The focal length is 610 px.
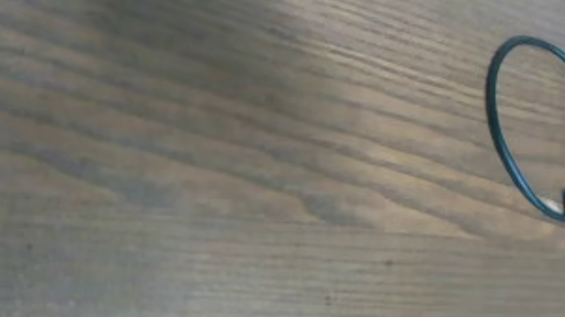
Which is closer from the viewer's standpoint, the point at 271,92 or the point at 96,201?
the point at 96,201

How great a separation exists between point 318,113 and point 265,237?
68 millimetres

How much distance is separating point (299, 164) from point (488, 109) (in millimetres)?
130

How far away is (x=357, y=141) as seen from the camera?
0.31m

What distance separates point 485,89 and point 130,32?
19.9 cm

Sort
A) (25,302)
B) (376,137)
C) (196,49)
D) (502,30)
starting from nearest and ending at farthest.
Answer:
(25,302), (196,49), (376,137), (502,30)

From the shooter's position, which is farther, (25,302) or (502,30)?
(502,30)

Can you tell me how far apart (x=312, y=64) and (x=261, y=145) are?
2.05 inches

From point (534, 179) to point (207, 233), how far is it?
201 millimetres

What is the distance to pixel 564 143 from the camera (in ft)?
1.21

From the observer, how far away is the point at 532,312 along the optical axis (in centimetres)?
32.7

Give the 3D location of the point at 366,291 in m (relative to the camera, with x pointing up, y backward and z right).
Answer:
(-0.065, -0.292, 0.041)

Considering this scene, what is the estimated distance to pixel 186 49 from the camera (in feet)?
0.94

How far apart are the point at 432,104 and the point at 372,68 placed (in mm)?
41

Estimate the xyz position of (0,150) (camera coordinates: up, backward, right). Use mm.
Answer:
(2, -251, -104)

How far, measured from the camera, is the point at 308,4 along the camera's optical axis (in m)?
0.32

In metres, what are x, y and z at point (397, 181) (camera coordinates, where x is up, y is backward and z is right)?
(-0.012, -0.313, 0.060)

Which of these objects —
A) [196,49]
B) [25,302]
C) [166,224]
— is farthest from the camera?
[196,49]

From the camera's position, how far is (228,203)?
0.910 ft

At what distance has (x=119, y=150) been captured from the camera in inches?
10.48

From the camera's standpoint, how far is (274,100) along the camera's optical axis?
11.74 inches

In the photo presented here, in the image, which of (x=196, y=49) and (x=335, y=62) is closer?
(x=196, y=49)

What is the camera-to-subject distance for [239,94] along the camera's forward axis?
292 mm
